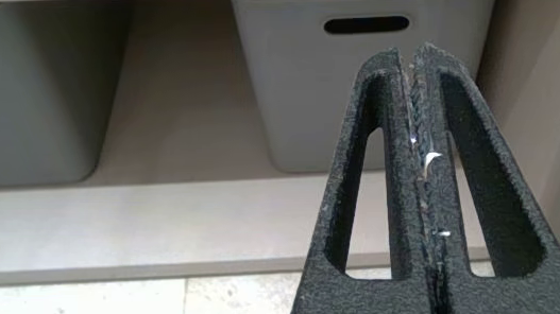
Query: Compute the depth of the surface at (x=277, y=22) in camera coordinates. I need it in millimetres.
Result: 606 millimeters
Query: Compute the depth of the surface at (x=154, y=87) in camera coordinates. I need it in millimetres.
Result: 921 millimeters
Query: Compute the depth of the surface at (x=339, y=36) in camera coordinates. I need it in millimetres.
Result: 618 millimeters
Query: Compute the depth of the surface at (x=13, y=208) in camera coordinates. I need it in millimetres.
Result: 834 millimeters
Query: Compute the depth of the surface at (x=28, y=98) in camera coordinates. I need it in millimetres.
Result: 707 millimeters
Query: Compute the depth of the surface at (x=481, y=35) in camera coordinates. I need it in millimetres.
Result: 620 millimeters
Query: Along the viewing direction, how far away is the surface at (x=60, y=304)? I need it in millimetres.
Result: 796 millimeters
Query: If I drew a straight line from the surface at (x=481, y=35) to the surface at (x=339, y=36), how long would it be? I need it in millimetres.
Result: 136 millimeters
